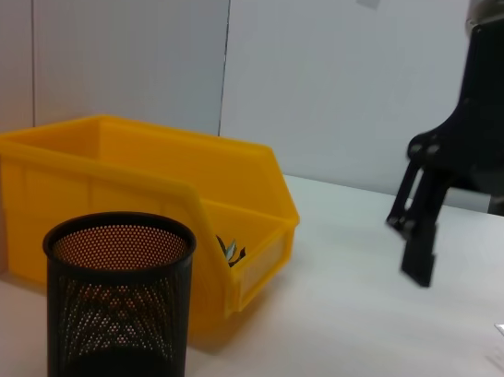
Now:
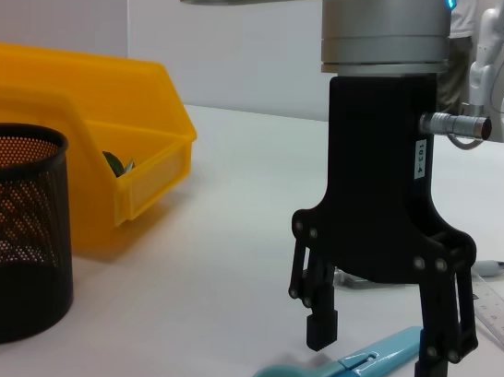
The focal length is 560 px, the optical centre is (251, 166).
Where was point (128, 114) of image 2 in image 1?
[233, 194]
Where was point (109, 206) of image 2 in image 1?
[220, 296]
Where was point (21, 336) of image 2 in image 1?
out of view
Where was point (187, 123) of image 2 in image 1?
[292, 206]
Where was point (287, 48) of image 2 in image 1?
[382, 123]
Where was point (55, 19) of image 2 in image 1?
[162, 91]
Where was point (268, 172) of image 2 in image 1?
[365, 257]
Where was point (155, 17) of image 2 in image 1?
[251, 87]
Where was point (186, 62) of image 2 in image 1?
[278, 131]
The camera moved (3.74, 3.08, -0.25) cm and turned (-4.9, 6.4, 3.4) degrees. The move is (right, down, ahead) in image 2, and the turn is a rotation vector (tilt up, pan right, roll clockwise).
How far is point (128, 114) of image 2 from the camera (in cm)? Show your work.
Match in image 1: (233, 194)
Lens distortion: small
Without the rotation = (233, 194) rotated by (4.9, -6.4, -3.4) degrees = (170, 149)
Disparity in x = 170 - 128 = 42 px
Pixels from centre = 170 - 251 = -81 px
Depth = (focal length · move right - pixels from centre · move ahead) / disparity = (560 · 3.74 - (-81) · (-0.25)) / 42 = (2094.4 - 20.25) / 42 = 2074.15 / 42 = 49.4 cm
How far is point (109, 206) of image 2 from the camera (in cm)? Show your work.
Match in image 1: (220, 296)
Lens distortion: small
Without the rotation = (220, 296) rotated by (4.9, -6.4, -3.4) degrees = (164, 251)
Disparity in x = 164 - 109 = 55 px
Pixels from centre = 164 - 251 = -87 px
Depth = (focal length · move right - pixels from centre · move ahead) / disparity = (560 · 3.74 - (-87) · (-0.25)) / 55 = (2094.4 - 21.75) / 55 = 2072.65 / 55 = 37.7 cm
